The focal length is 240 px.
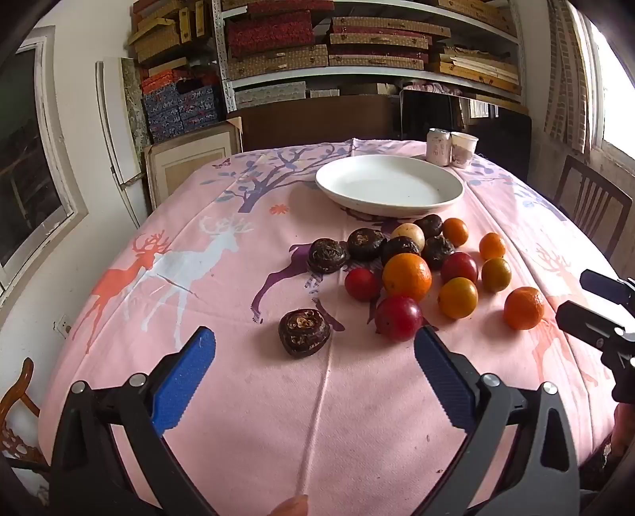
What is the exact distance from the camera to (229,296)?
24.7 cm

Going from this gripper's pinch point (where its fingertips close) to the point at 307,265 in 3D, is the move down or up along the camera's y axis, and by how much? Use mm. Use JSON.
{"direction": "up", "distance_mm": 30}

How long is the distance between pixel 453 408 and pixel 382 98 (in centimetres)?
138.7

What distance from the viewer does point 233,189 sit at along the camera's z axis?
0.482 metres

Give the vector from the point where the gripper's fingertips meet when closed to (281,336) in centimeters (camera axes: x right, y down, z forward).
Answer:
(-2.6, 2.5, 5.8)

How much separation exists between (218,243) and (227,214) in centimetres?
8.8

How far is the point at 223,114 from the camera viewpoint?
116.7cm

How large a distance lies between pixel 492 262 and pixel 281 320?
0.217 metres

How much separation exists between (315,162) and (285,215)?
272 millimetres

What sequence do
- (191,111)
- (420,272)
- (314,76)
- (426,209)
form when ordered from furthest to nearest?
1. (191,111)
2. (314,76)
3. (426,209)
4. (420,272)

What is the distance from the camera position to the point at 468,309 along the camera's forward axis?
0.587 ft

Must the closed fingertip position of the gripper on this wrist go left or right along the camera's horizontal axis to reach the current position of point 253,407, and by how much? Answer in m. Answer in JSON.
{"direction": "left", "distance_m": 0.044}

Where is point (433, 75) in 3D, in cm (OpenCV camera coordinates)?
(67.3, -104.8, 95.2)

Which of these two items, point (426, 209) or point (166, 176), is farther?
point (166, 176)

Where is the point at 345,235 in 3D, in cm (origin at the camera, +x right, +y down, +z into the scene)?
(4.1, -3.3, 31.3)

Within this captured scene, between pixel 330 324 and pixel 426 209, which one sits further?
pixel 426 209

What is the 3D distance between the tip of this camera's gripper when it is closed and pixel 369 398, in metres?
0.077

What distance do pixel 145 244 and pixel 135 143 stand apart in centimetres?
132.8

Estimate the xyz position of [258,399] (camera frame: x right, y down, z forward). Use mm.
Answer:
(-41, 103, 157)

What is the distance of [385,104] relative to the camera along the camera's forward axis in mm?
1071

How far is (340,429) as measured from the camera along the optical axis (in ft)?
0.442

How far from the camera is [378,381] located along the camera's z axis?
6.35 inches

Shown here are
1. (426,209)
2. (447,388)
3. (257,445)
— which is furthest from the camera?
(426,209)

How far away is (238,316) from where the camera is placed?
8.84 inches

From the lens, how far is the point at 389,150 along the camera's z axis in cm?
61.6

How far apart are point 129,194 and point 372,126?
4.777ft

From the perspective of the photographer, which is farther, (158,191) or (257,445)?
(158,191)
